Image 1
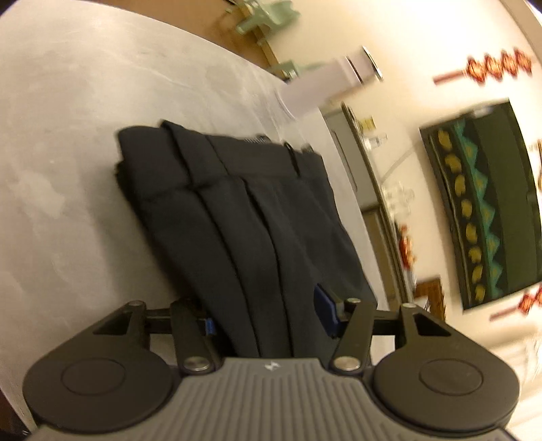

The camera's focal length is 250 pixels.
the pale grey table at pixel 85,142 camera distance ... 10 cm
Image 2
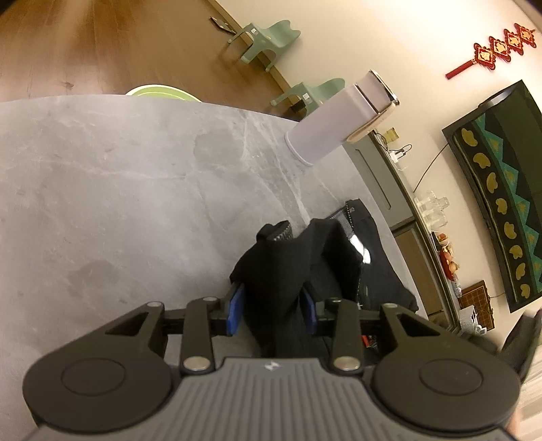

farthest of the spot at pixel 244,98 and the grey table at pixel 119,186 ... the spot at pixel 244,98
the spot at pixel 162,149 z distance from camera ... 17 cm
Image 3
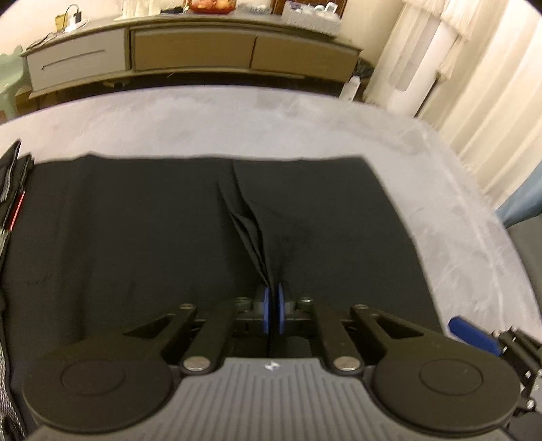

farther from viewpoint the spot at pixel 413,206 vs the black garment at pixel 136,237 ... the spot at pixel 413,206
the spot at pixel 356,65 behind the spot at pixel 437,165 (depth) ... 76 cm
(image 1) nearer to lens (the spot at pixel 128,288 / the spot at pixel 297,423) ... the spot at pixel 297,423
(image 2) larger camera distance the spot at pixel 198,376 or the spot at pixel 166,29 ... the spot at pixel 166,29
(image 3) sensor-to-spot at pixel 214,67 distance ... 101 cm
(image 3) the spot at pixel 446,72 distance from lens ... 101 cm
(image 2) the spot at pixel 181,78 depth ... 109 cm
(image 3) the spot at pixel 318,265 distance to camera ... 18 cm
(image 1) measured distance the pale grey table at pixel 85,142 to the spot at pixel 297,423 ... 15 cm
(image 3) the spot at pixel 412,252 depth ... 22 cm
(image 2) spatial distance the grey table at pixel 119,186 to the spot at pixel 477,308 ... 210 cm
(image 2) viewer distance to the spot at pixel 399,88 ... 137 cm
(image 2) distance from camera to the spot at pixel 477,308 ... 135 cm
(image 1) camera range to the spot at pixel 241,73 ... 28 cm
